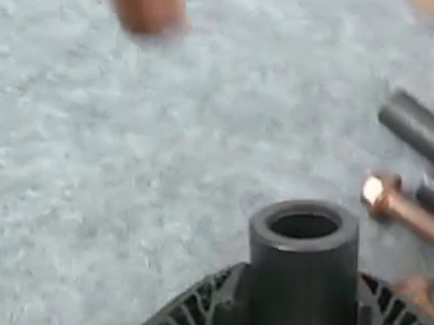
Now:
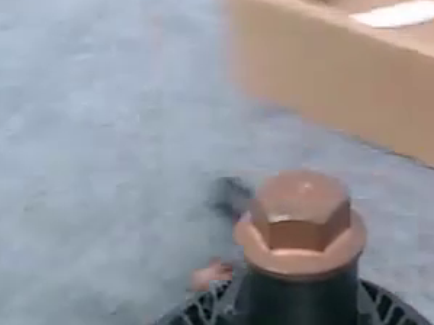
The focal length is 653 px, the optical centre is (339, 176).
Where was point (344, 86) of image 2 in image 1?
out of view
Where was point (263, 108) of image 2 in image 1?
[430, 19]
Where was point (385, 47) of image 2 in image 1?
out of view
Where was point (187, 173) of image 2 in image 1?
[348, 82]
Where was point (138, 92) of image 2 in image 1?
out of view
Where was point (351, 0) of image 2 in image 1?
out of view
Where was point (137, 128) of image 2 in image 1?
[299, 30]
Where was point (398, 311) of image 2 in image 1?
on the gripper
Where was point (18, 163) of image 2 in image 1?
[184, 55]
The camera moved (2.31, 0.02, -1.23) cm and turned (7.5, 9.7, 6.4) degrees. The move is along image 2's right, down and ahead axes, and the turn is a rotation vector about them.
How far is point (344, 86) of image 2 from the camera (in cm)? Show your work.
In image 1: out of view, so can't triangulate
Estimated depth ≈ 31.0 cm
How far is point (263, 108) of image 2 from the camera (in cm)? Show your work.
In image 1: (430, 19)
Lens distortion: small
With the camera's turn undone = (430, 19) rotated by (-7.5, -9.7, -6.4) degrees = (305, 105)
Shift in x = 305 − 263 = 42 px
Pixels from centre = 305 − 339 = -34 px
Depth = (focal length × move right − pixels from centre × move ahead) ÷ shift = (653 × 2.31 − (-34) × (-1.23)) ÷ 42 = (1508.43 − 41.82) ÷ 42 = 1466.61 ÷ 42 = 34.9 cm
